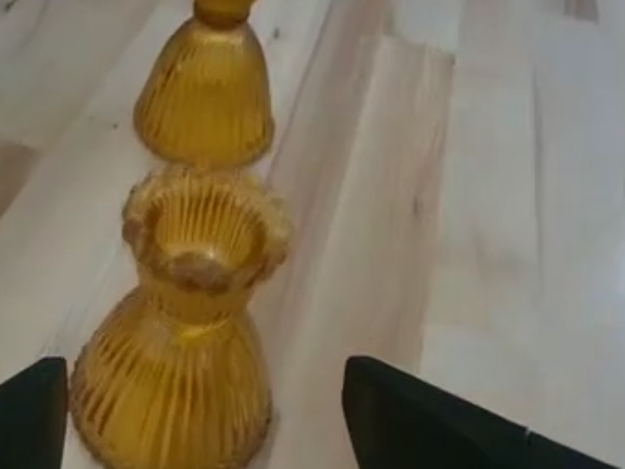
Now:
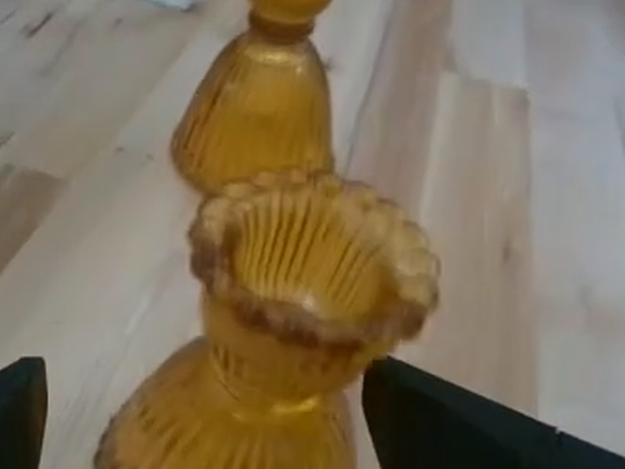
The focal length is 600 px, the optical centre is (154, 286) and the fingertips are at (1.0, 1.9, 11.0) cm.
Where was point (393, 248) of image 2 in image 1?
[266, 218]
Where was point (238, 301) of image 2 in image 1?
[151, 261]
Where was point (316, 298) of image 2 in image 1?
[216, 252]
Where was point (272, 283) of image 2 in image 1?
[184, 243]
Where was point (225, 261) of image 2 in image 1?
[147, 230]
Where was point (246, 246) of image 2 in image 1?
[164, 218]
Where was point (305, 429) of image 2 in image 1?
[219, 340]
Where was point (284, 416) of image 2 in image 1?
[202, 335]
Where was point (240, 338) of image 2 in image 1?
[162, 285]
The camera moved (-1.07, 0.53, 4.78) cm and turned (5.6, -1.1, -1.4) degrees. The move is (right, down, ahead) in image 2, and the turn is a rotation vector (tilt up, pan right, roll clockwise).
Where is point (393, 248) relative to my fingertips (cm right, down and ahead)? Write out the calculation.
Same point in image 1: (266, 218)
Lens distortion: small
Without the rotation = (266, 218) rotated by (-5.6, 1.1, 1.4) degrees = (278, 280)
Shift in x = 278 - 393 = -115 px
Pixels from centre = 278 - 154 = 124 px
Depth = (focal length * move right - pixels from centre * move ahead) / shift = (600 * (-1.07) - 124 * 4.78) / (-115) = (-642 - 592.72) / (-115) = -1234.72 / (-115) = 10.7 cm
Right of the camera = (x - centre x) * depth / focal length = (393 - 154) * 10.7 / 600 = 4.3 cm
Down from the camera = (y - centre y) * depth / focal length = (248 - 286) * 10.7 / 600 = -0.7 cm
Offset = (right, down, depth) - fingertips = (4.3, -0.7, 10.7) - (1.0, 1.9, 11.0) = (3.3, -2.6, -0.3) cm
If I closed now, would that point be between the fingertips? no
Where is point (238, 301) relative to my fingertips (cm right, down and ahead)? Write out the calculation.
Same point in image 1: (151, 261)
Lens distortion: small
Without the rotation = (151, 261) rotated by (-5.6, 1.1, 1.4) degrees = (162, 320)
Shift in x = 162 - 238 = -76 px
Pixels from centre = 162 - 154 = 8 px
Depth = (focal length * move right - pixels from centre * move ahead) / shift = (600 * (-1.07) - 8 * 4.78) / (-76) = (-642 - 38.24) / (-76) = -680.24 / (-76) = 9.0 cm
Right of the camera = (x - centre x) * depth / focal length = (238 - 154) * 9.0 / 600 = 1.3 cm
Down from the camera = (y - centre y) * depth / focal length = (301 - 286) * 9.0 / 600 = 0.2 cm
Offset = (right, down, depth) - fingertips = (1.3, 0.2, 9.0) - (1.0, 1.9, 11.0) = (0.3, -1.7, -2.0) cm
If I closed now, would that point be between the fingertips? no
